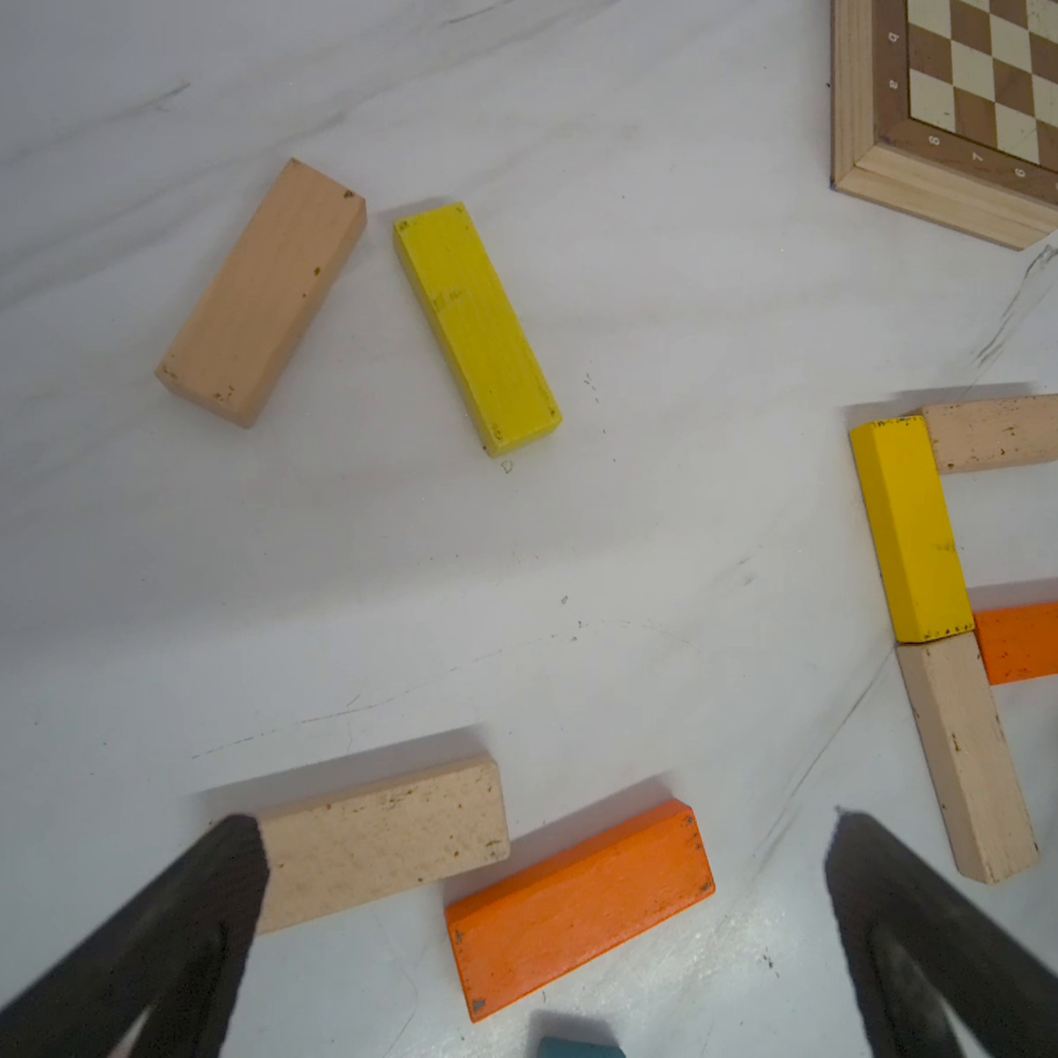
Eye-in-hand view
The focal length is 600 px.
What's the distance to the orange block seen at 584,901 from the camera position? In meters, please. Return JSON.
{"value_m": 0.194}
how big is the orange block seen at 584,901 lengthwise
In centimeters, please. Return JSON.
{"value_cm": 8.7}
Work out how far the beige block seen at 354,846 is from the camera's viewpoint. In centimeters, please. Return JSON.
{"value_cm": 18.0}
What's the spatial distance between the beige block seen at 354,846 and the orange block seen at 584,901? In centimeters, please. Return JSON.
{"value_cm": 7.5}
